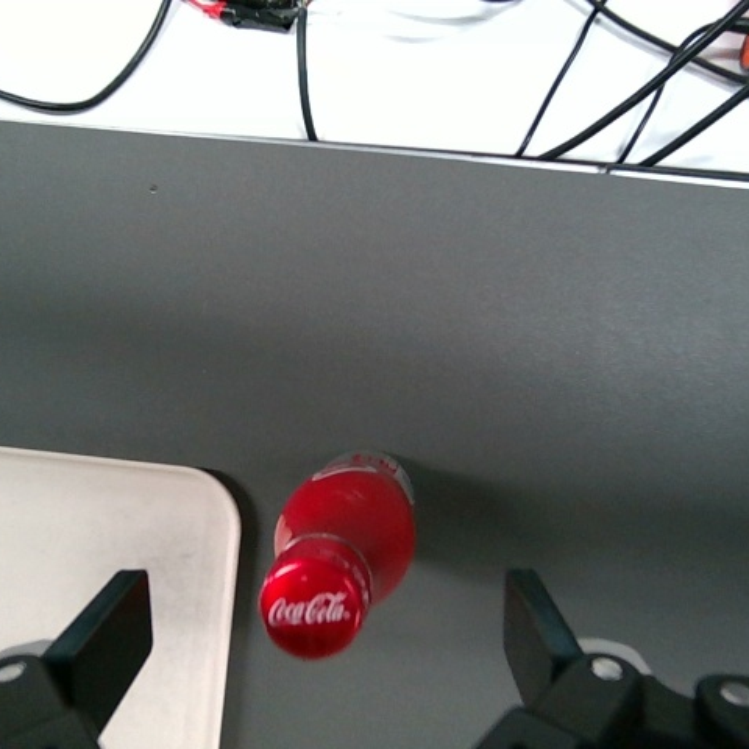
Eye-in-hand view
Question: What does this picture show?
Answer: A red Coca-Cola bottle stands on a grey surface between two black gripper fingers, with a pale tray-like object at the left and black cables on white at the top.

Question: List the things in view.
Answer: Coca-Cola bottle, black gripper fingers, pale rounded-corner tray, black cables, grey surface

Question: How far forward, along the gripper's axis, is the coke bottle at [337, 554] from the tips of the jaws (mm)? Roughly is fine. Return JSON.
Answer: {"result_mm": 17}

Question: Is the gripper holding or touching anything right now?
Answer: No, the gripper is open and isn't holding anything.

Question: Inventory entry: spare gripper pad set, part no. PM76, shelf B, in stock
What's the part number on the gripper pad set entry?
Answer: The part number is PM76.

